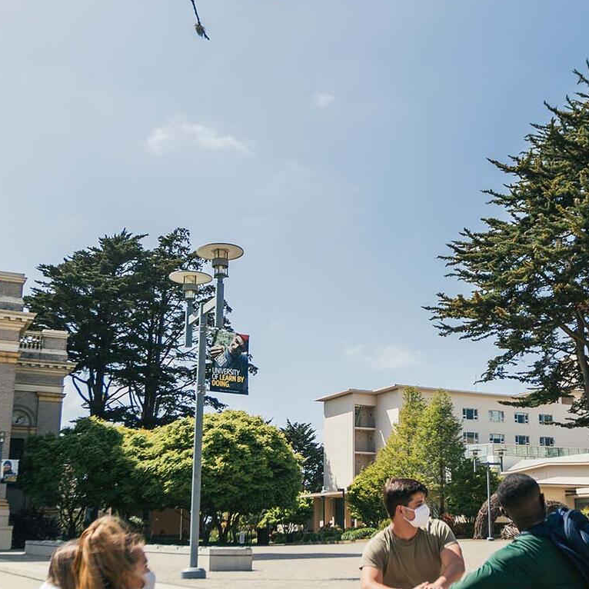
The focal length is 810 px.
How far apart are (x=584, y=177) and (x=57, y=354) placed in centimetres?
2482

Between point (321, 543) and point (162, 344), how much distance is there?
16.4 meters

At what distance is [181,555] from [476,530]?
1949cm

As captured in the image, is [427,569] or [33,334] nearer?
[427,569]

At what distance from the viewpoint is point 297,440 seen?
78284 mm

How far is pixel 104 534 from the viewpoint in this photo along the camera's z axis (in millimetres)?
3522

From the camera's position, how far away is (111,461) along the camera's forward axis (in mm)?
31888

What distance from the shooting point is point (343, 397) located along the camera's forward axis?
77417 mm

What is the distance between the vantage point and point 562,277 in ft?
83.2

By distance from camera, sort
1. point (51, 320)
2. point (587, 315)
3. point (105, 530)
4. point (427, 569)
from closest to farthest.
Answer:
point (105, 530) → point (427, 569) → point (587, 315) → point (51, 320)

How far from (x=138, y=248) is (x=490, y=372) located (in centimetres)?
3116

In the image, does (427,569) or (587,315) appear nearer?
(427,569)

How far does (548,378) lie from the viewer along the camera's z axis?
93.0 ft

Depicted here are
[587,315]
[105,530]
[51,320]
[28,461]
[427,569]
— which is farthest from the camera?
[51,320]

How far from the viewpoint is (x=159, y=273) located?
172 feet

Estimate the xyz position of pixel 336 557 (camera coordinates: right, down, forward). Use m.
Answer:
(1.23, 7.67, 23.37)

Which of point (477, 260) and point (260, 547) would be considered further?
point (260, 547)

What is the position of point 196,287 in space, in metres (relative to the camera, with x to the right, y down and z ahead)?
(-2.09, -0.12, 17.58)

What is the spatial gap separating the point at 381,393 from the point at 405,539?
71.5 meters

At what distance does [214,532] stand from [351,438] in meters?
39.5

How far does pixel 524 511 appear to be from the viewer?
4.15 m

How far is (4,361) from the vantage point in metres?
33.3

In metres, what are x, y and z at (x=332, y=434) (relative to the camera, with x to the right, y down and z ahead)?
(3.74, 13.71, 78.45)
